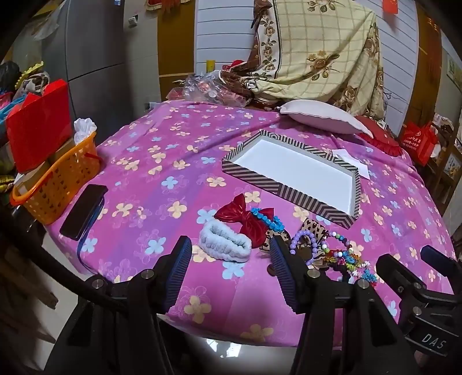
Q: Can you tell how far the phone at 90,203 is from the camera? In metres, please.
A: Around 0.32 m
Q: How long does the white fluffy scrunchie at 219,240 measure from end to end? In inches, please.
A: Around 3 in
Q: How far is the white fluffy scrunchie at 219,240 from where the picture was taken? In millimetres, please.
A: Around 247 mm
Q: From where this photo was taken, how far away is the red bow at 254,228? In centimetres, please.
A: Around 30 cm
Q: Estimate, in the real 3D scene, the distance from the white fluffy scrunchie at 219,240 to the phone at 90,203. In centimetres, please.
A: Around 32 cm
